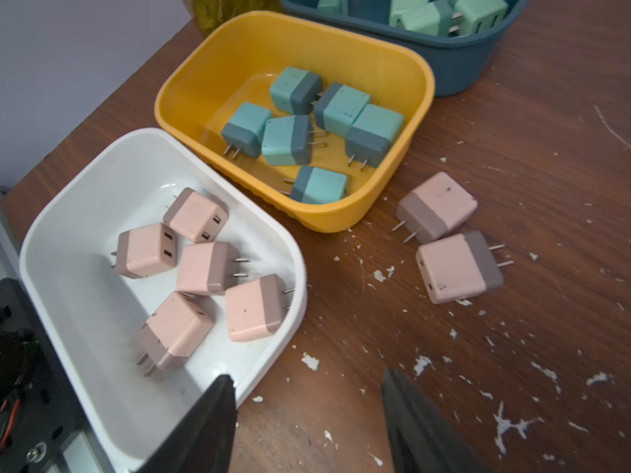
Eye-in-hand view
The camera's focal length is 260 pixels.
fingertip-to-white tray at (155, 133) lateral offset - 14.2 cm to the left.
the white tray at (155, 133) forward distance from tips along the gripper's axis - 20.7 cm.
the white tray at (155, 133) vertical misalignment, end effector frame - 5.9 cm up.
